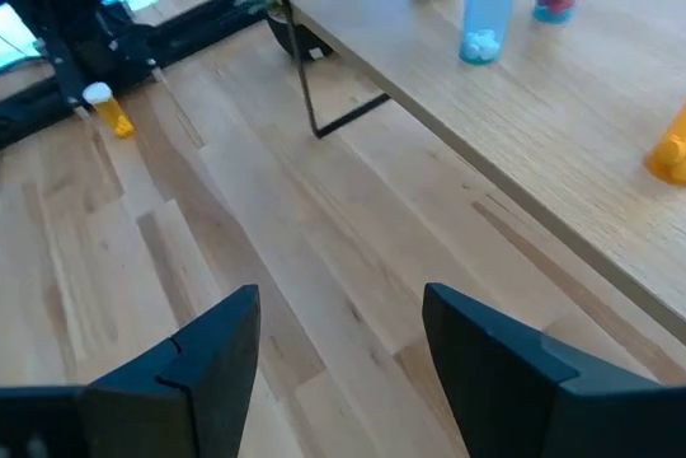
Operator: If the end effector should aim straight at the yellow bottle at (x=99, y=97), what in-plane move is needed?
Robot: Jog 24 centimetres left and 3 centimetres up.
Operator: How far ahead, along the approach direction, is the yellow bottle at (x=99, y=97) from the gripper fingers?
Robot: Still 37 centimetres.
